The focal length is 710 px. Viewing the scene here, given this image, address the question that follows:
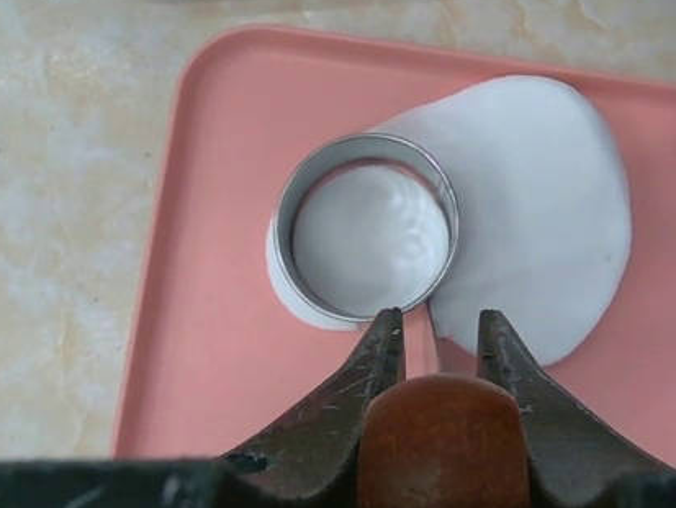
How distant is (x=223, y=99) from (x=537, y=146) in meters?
0.13

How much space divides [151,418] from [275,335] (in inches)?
2.26

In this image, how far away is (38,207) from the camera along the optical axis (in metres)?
0.31

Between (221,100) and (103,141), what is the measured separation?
0.168 feet

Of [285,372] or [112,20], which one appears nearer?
[285,372]

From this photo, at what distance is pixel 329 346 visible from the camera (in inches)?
11.63

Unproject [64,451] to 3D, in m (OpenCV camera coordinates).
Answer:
(-0.104, 0.077, 0.301)

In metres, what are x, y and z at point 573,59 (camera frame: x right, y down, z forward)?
(0.106, -0.088, 0.304)

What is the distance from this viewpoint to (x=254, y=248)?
0.30 meters

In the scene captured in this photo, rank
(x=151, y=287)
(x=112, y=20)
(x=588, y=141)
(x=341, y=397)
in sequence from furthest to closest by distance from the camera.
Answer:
(x=112, y=20), (x=151, y=287), (x=588, y=141), (x=341, y=397)

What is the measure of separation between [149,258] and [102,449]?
77mm

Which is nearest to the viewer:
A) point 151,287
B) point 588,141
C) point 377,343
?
point 377,343

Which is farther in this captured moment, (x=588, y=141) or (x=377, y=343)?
(x=588, y=141)

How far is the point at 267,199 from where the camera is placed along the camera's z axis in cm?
30.4

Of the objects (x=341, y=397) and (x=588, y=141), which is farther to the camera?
(x=588, y=141)

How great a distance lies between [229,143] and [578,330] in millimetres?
165

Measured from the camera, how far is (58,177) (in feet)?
1.03

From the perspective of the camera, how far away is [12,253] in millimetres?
312

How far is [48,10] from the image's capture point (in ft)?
1.06

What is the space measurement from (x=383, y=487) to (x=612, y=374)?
22.8 cm

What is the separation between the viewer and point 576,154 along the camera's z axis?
10.98 inches

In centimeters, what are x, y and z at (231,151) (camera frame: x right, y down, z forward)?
(-4.3, -4.3, 30.8)

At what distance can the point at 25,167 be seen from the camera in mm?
316
